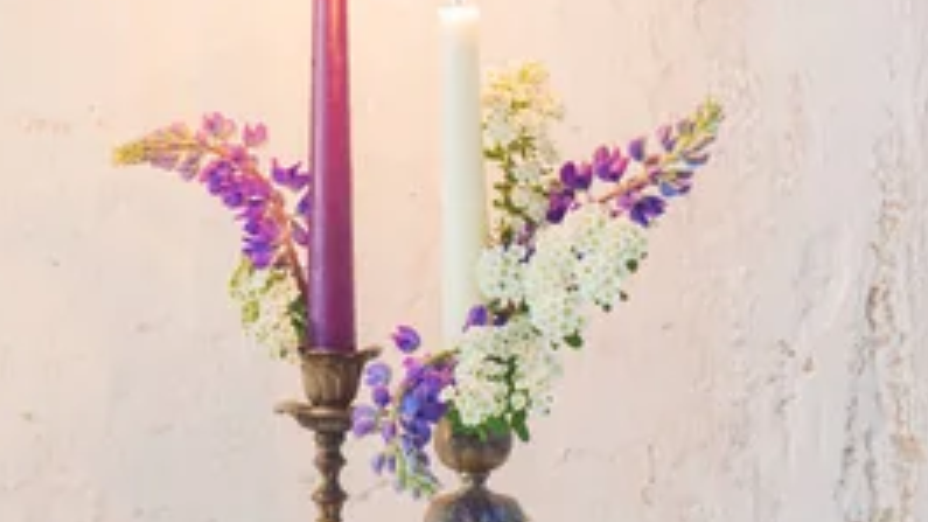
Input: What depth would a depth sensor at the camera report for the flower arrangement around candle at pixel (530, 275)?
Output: 186cm
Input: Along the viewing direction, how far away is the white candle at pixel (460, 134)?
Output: 188cm
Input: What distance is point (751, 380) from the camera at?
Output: 211cm
